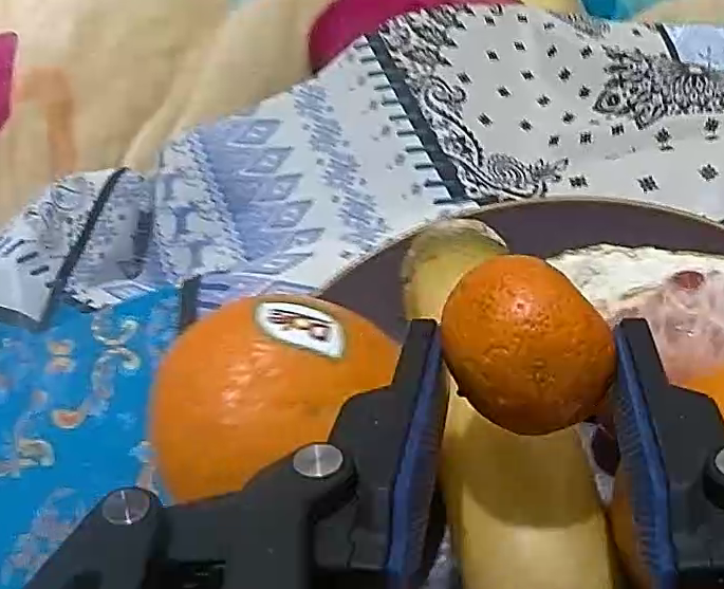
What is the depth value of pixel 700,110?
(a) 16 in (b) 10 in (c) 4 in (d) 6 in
(b) 10 in
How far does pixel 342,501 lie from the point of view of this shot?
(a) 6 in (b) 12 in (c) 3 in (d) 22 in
(c) 3 in
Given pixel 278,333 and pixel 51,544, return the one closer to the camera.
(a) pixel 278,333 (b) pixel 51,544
(a) pixel 278,333
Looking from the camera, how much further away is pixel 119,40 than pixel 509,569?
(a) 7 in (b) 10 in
(b) 10 in
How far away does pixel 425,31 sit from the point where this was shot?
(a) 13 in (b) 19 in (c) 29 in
(a) 13 in
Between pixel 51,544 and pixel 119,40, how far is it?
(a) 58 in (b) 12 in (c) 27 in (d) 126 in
(b) 12 in
